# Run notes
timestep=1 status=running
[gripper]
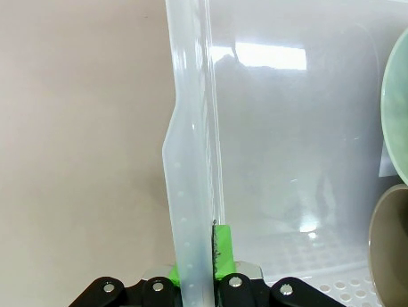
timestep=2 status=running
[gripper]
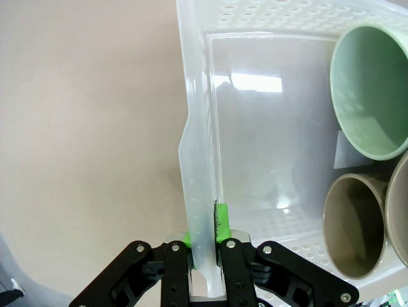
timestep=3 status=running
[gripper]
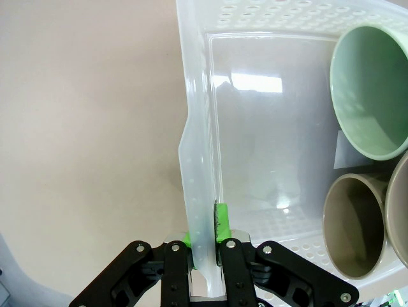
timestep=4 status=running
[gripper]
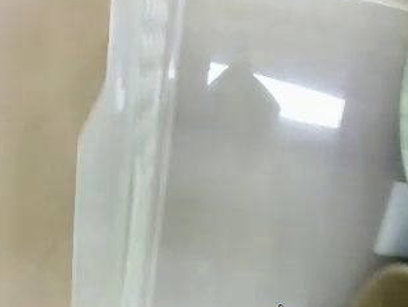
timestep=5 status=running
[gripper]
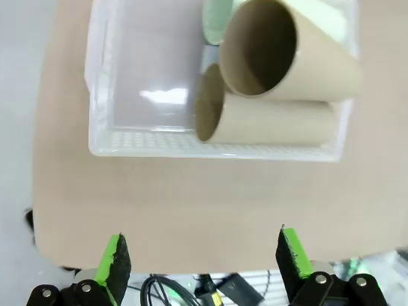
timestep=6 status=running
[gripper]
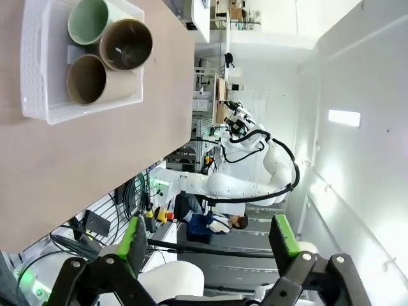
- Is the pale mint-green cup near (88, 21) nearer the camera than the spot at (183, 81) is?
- Yep
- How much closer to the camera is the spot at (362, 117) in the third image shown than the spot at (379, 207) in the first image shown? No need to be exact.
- 4 centimeters
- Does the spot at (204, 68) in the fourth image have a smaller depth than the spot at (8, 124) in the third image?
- Yep
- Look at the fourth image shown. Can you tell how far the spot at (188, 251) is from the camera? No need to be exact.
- 21 centimeters
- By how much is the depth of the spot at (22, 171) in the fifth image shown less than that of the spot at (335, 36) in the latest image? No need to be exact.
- 214 centimeters
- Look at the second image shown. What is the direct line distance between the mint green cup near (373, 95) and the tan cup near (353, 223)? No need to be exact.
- 13 centimeters
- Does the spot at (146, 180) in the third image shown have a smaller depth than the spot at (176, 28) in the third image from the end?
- Nope
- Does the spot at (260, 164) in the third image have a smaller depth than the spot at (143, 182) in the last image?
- Yep
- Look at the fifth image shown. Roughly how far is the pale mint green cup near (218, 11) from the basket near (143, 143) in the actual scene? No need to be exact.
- 17 centimeters
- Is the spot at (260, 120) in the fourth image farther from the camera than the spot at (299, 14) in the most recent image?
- Nope
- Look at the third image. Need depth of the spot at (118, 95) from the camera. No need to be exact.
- 20 centimeters
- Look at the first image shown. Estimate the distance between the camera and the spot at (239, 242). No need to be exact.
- 22 centimeters
